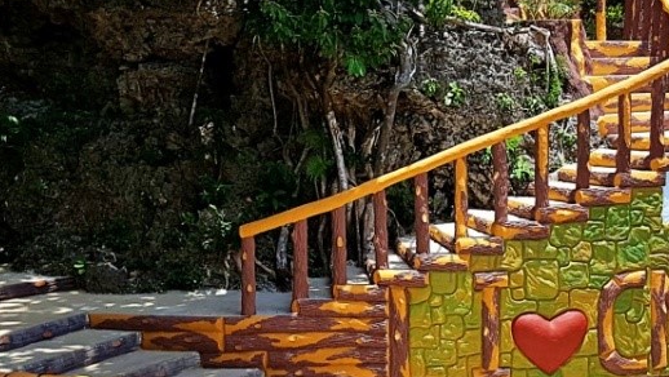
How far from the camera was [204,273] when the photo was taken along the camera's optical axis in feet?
28.3

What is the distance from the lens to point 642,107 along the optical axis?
8.77 m

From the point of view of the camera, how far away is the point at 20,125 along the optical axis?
9.46 metres

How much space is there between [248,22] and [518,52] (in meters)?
2.21

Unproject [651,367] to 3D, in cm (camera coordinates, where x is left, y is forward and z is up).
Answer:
(-222, 758, -125)

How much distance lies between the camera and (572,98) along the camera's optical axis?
29.7 ft

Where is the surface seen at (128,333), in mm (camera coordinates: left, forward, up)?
(1319, 7228, -940)

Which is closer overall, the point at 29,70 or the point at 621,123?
the point at 621,123

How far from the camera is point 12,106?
9.64 metres

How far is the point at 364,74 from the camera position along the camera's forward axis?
846 centimetres

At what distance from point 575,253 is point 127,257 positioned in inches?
138

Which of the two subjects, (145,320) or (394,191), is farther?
(394,191)

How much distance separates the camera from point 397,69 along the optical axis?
856 cm

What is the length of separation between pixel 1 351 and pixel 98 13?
3295 millimetres

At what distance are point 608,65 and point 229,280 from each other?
3650 mm

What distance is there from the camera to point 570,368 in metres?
7.46

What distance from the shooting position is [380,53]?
8.34 m

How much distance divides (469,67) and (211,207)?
2306 millimetres

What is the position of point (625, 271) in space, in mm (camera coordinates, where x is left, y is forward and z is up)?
(-1996, 7472, -567)

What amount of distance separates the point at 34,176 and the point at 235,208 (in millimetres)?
1695
